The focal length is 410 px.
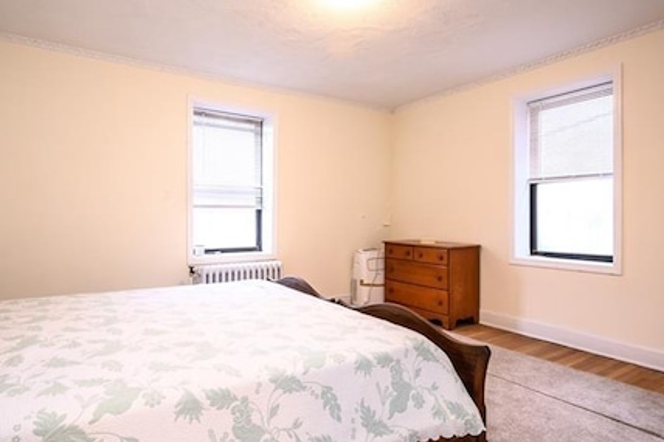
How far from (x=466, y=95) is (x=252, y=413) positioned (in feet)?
12.9

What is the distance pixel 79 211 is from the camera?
331 cm

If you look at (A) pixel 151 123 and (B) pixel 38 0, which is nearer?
(B) pixel 38 0

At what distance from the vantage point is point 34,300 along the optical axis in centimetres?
235

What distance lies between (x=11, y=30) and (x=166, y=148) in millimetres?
1343

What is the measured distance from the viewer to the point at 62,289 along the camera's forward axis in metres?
3.24

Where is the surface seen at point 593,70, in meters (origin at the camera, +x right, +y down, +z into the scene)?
(2.08, -1.20, 3.31)

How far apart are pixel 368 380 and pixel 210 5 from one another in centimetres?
244

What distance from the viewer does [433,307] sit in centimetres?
411

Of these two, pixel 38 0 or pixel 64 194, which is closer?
pixel 38 0

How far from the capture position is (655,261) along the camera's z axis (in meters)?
3.01

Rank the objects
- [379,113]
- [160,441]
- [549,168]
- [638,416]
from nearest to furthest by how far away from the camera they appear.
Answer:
1. [160,441]
2. [638,416]
3. [549,168]
4. [379,113]

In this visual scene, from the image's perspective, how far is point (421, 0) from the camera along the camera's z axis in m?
2.57

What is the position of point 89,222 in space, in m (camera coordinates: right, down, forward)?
(-2.02, 0.01, 3.35)

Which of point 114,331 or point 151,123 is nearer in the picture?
point 114,331

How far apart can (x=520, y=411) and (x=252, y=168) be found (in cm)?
321

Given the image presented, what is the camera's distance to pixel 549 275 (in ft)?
12.0

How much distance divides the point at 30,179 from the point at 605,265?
4.56 m

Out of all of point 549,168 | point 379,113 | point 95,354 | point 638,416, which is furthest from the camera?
point 379,113

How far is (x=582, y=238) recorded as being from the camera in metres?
3.59

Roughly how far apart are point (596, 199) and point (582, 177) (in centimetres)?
21

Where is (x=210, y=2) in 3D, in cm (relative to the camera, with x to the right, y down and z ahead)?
(-78, -139, 257)

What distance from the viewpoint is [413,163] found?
4.91 metres
